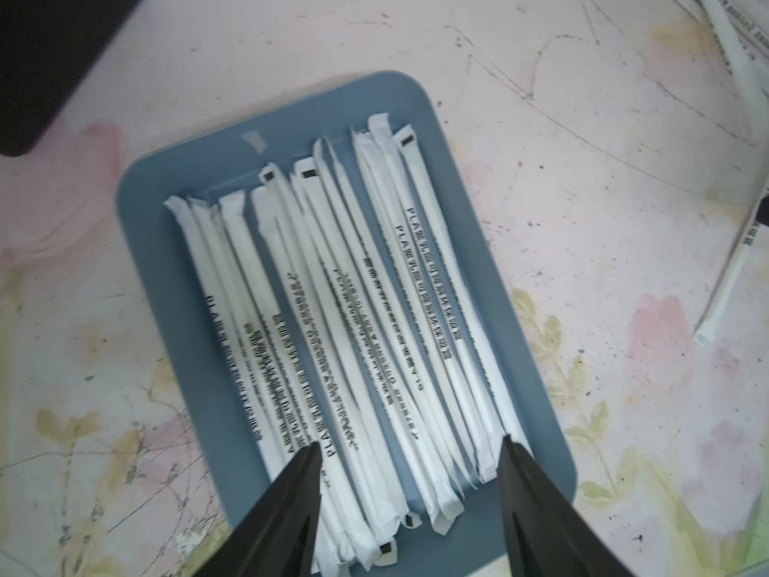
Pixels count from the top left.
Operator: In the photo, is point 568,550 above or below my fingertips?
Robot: Below.
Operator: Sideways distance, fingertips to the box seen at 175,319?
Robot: Left 12.6 centimetres.
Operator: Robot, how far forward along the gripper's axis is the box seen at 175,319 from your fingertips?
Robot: Roughly 8.3 centimetres.
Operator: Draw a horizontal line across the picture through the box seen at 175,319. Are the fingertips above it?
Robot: No.
